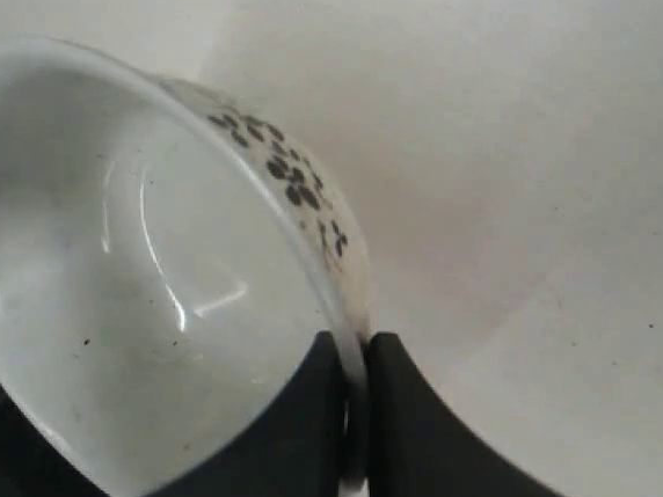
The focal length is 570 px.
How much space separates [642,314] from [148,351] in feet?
0.498

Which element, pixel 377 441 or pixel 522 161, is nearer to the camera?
pixel 377 441

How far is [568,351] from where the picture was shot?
0.188 metres

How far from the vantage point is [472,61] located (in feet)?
0.547

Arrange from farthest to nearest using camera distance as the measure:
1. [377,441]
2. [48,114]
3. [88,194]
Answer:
[88,194] > [48,114] > [377,441]

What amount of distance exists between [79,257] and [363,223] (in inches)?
3.55

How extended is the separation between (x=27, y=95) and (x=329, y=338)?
3.64 inches

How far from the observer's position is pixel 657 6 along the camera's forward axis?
0.478 feet

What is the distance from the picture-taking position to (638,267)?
17.0 cm

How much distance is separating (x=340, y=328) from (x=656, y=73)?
11.3 centimetres

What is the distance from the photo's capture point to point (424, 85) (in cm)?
17.4

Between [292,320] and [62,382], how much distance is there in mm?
67

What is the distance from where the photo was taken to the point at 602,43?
0.503 feet

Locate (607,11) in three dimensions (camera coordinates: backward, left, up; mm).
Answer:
(-150, -73, 63)

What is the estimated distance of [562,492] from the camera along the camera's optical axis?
0.681 ft

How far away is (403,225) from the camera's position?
0.633 ft

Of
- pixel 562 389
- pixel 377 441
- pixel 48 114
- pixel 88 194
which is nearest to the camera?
pixel 377 441

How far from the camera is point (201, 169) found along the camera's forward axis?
163 millimetres

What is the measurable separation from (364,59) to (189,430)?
124 mm

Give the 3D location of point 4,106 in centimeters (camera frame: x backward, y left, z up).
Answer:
(-13.6, 7.7, 3.4)

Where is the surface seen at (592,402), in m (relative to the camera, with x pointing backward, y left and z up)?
(-0.191, -0.087, -0.051)

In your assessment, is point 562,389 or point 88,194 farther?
point 562,389
